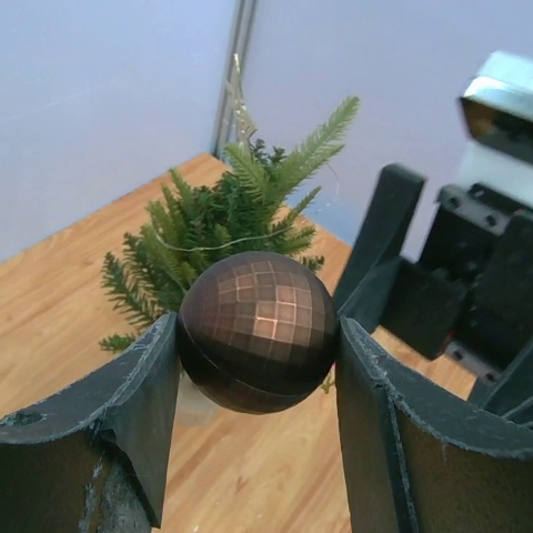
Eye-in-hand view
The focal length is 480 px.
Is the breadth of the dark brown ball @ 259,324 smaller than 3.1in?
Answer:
yes
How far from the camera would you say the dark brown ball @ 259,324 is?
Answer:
about 12.3cm
